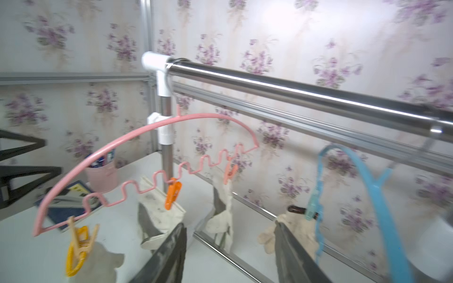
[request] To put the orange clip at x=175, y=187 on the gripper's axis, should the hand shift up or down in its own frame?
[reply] Down
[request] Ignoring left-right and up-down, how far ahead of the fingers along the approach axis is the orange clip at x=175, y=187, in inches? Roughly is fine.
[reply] 7 in
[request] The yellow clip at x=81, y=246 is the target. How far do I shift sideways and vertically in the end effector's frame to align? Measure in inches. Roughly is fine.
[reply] 9 in to the left, 6 in down
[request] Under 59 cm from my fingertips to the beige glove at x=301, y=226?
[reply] Yes
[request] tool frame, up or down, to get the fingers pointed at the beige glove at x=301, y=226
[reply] Down
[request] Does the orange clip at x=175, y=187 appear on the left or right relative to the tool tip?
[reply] Left
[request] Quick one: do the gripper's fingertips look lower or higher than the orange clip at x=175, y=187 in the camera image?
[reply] Lower
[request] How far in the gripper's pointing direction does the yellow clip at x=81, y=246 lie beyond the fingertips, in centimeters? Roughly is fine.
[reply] 8 cm
